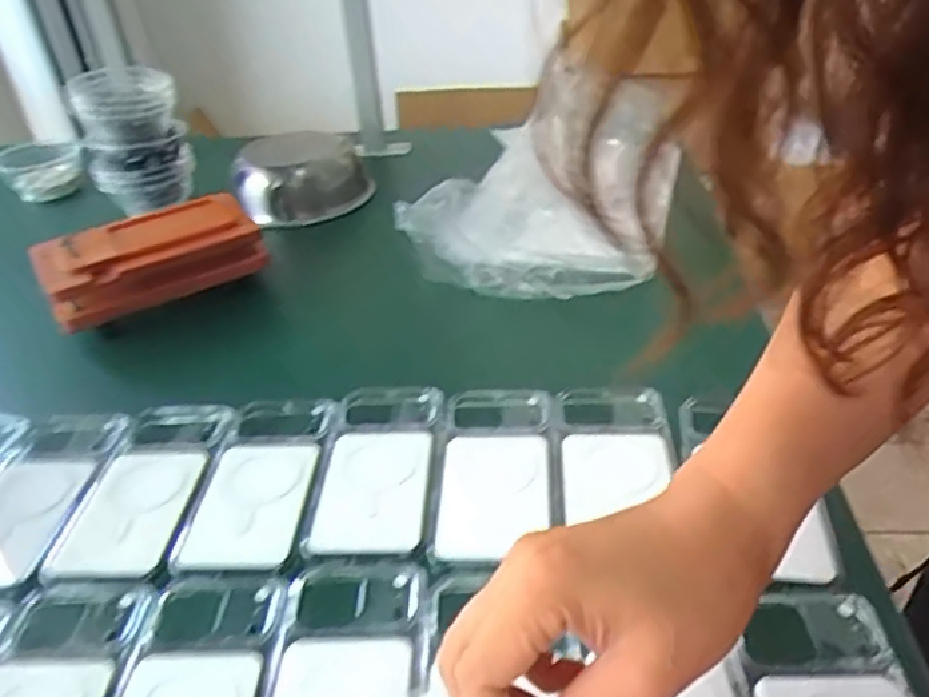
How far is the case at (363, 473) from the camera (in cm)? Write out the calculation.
Opposite edges: (384, 387), (359, 556)
Actual size ≈ 12.1 cm
Size in the image = √((384 − 359)² + (556 − 387)²) = 171 px
Focal length ≈ 750 px
Distance = focal length × actual size / size in the image = 750 × 12.1 / 171 = 53.1 cm
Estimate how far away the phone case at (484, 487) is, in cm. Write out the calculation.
Opposite edges: (491, 389), (491, 565)
Actual size ≈ 12.2 cm
Size in the image = 565 − 389 = 176 px
Distance = focal length × actual size / size in the image = 750 × 12.2 / 176 = 52.0 cm
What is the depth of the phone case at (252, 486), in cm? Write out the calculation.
Opposite edges: (333, 401), (174, 571)
Actual size ≈ 16.2 cm
Size in the image = √((333 − 174)² + (571 − 401)²) = 233 px
Distance = focal length × actual size / size in the image = 750 × 16.2 / 233 = 52.1 cm
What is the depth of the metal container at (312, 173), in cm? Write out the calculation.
Opposite edges: (232, 192), (365, 171)
Actual size ≈ 16.4 cm
Size in the image = √((365 − 232)² + (192 − 171)²) = 135 px
Distance = focal length × actual size / size in the image = 750 × 16.4 / 135 = 91.1 cm
